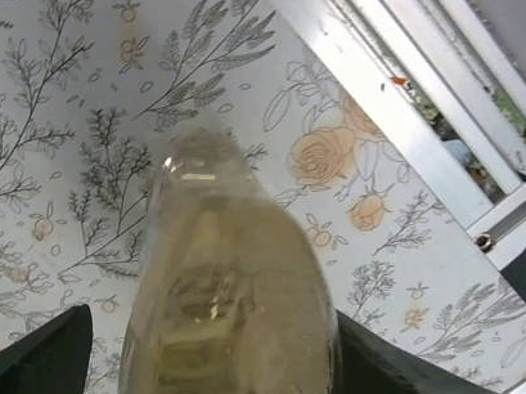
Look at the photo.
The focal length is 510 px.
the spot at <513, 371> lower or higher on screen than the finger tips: Lower
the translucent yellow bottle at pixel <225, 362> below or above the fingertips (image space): Below
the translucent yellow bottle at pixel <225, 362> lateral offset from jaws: Right: 6 mm
